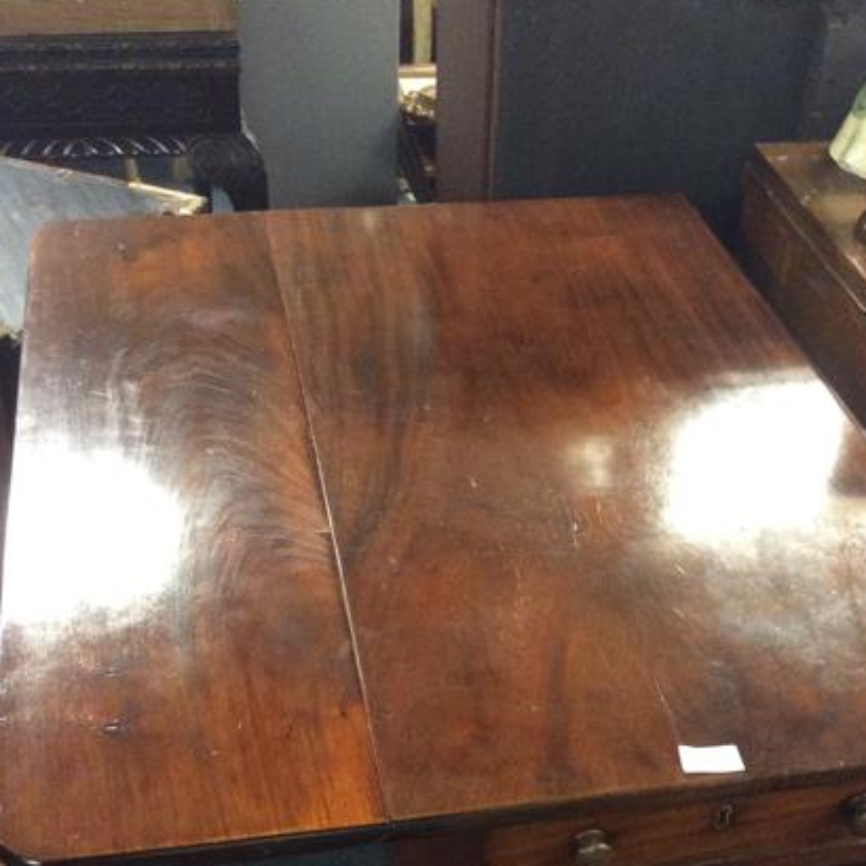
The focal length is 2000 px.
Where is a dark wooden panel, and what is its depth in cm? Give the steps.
Position in the image: (165, 560)
Opposite edges: (153, 224), (184, 845)
Apparent span = sqrt((184 - 153)**2 + (845 - 224)**2) = 622 px
True span ~ 59.7 cm
Depth = focal length * true span / apparent span = 2000 * 59.7 / 622 = 192.0 cm
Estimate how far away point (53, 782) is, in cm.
171.6
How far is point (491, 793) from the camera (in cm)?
173.6
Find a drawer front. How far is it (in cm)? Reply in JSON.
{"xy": [712, 837], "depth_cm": 188.2}
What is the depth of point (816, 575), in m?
1.964
